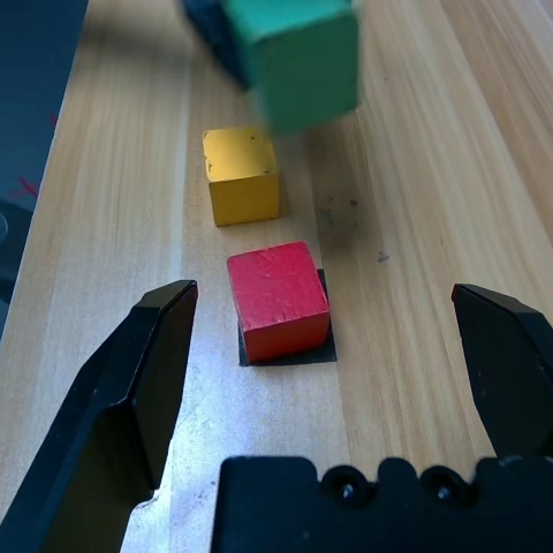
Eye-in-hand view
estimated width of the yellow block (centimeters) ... 3.7
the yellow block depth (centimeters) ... 24.9
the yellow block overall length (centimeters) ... 5.3
